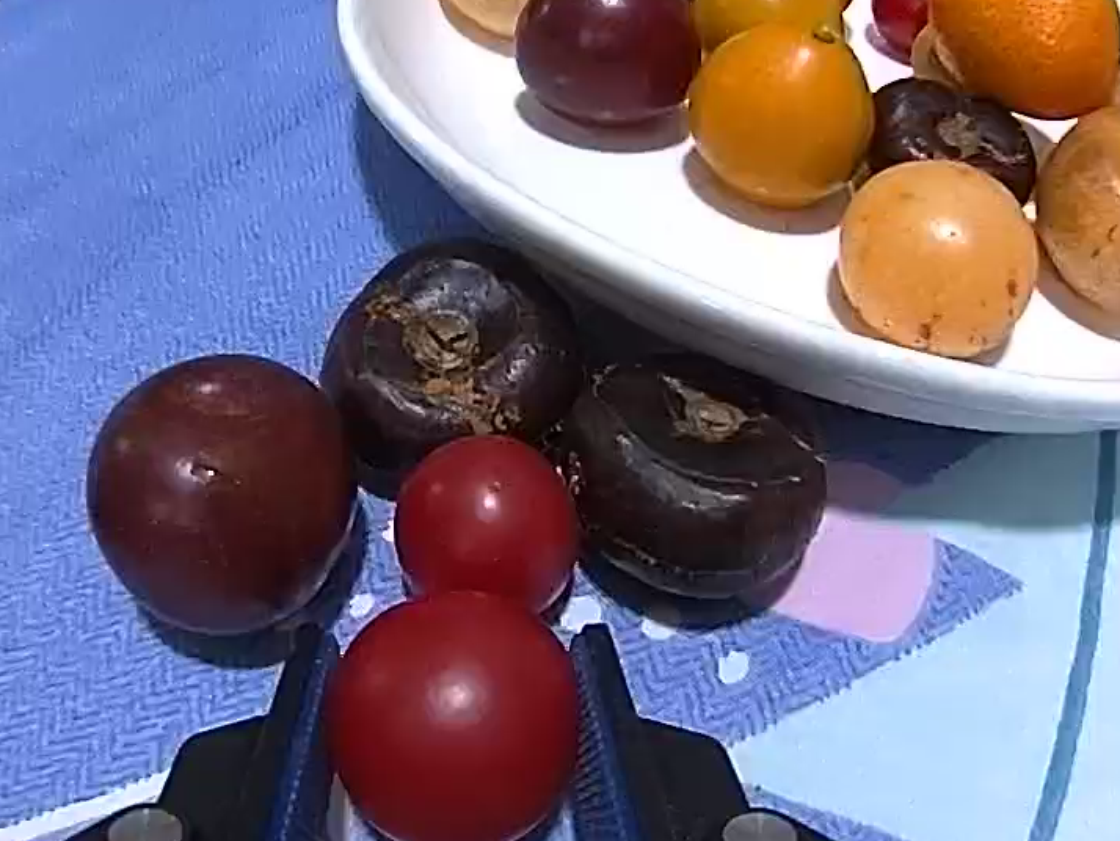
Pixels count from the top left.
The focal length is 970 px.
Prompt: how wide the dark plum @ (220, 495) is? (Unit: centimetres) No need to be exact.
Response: 4 centimetres

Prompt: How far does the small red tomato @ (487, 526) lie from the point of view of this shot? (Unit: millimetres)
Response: 128 millimetres

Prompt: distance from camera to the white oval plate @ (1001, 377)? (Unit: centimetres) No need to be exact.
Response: 12 centimetres

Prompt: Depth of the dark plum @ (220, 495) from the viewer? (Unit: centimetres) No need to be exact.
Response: 12 centimetres

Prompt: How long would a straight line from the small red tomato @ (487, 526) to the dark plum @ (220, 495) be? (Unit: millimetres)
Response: 35 millimetres

